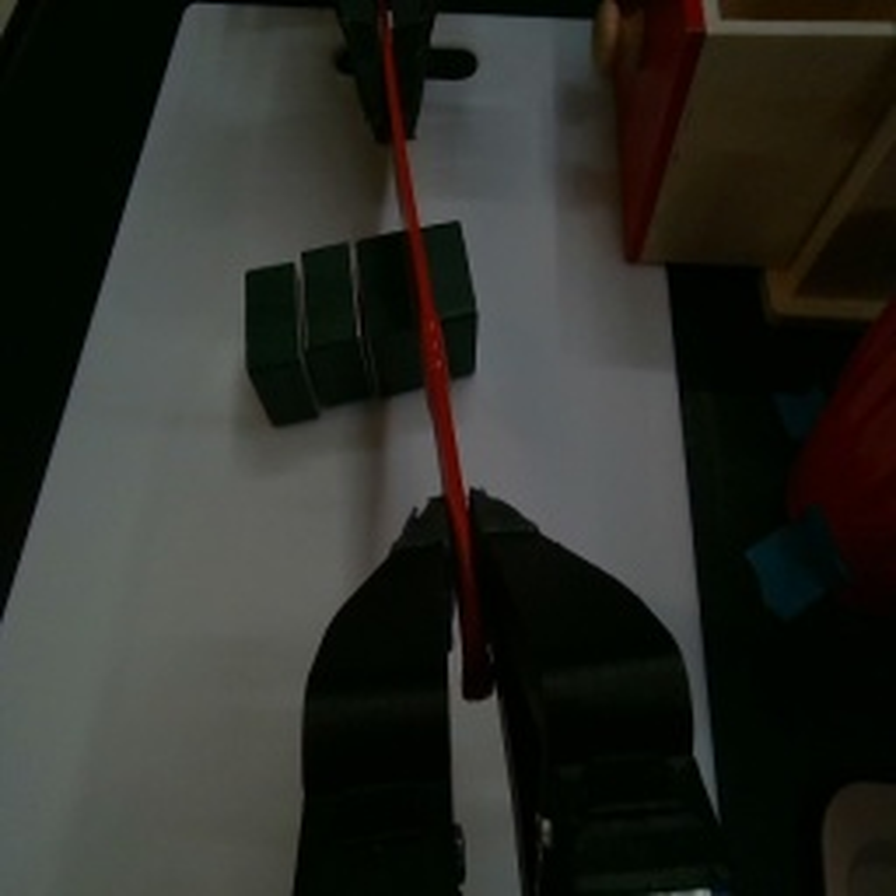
width (the block near (274,337)) (cm):
2.1
